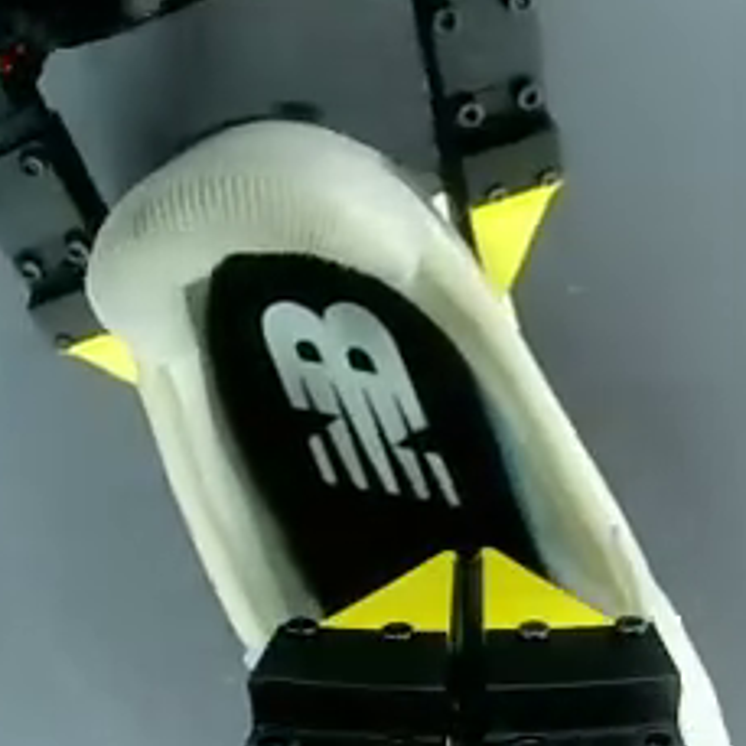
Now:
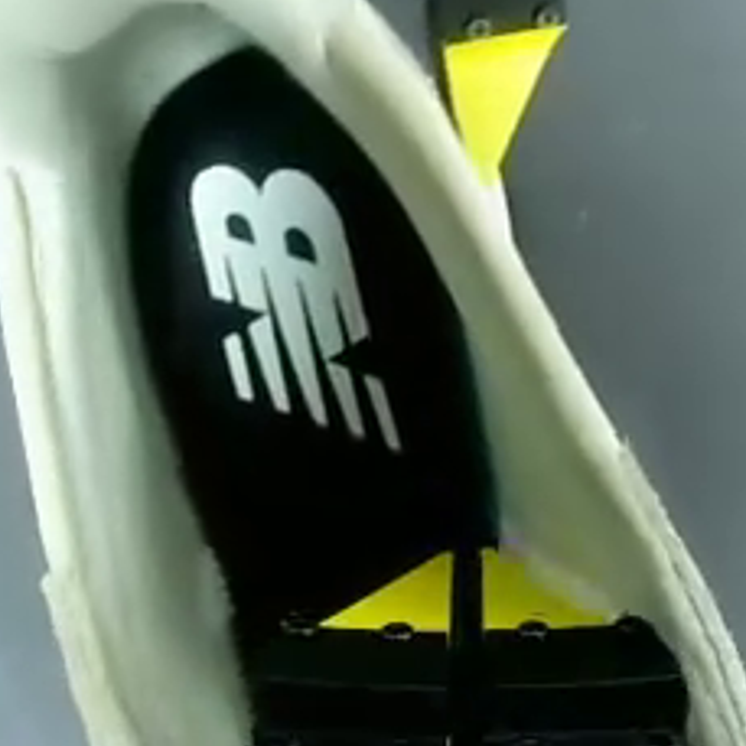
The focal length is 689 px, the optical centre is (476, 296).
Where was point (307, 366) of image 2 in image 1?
[378, 451]
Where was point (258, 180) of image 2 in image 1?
[320, 311]
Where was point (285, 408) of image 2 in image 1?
[363, 485]
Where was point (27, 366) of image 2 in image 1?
[178, 506]
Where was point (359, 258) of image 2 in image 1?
[412, 368]
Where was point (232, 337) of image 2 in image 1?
[314, 436]
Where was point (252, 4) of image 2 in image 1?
[352, 242]
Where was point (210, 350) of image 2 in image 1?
[297, 450]
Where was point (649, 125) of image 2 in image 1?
[617, 205]
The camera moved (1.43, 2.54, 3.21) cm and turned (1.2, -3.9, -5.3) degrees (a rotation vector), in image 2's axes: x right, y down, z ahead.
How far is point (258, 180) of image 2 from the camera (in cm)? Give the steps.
Same point in image 1: (320, 311)
Lens distortion: too large to triangulate
Depth by eye ≈ 12.5 cm
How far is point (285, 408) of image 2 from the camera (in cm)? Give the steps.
Same point in image 1: (363, 485)
Lens distortion: too large to triangulate
Depth by eye ≈ 12.7 cm
